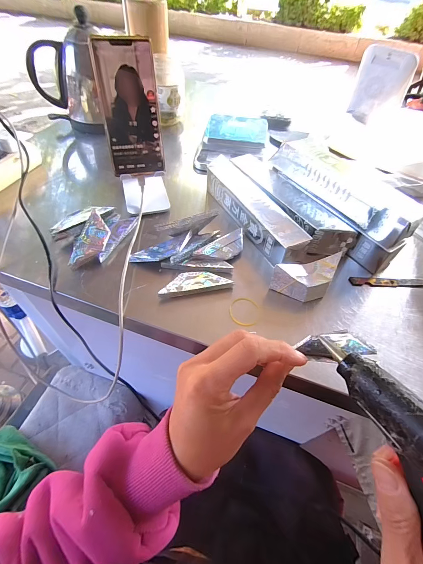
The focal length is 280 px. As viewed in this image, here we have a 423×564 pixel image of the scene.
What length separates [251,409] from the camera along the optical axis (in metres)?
0.202

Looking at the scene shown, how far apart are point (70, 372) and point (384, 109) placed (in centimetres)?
91.3

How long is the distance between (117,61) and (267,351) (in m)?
0.379

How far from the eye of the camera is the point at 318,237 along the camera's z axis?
1.161 feet

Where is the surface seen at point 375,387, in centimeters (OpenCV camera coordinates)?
(9.7, 6.2, 16.3)

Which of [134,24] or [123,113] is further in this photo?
[134,24]

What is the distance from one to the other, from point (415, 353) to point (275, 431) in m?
0.370

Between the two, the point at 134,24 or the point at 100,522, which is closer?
the point at 100,522

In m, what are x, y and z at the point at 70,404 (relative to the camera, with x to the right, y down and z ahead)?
(-0.315, 0.274, 0.616)

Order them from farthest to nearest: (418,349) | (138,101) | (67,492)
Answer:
(138,101), (418,349), (67,492)

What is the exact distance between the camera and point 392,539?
15.9 centimetres

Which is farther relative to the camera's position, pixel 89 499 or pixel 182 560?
pixel 182 560

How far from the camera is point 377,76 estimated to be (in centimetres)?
56.9

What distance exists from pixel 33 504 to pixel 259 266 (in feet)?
1.130

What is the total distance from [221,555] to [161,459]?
302mm

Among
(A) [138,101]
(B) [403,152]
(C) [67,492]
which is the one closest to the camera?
(C) [67,492]

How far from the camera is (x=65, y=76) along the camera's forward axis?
49.8 cm

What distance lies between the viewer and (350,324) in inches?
12.61

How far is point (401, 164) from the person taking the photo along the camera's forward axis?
501mm

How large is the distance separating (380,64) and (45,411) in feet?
3.340

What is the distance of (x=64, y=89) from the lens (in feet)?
1.683

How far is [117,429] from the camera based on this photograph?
26.2 cm

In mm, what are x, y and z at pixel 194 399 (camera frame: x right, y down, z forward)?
(-12, 81, 189)
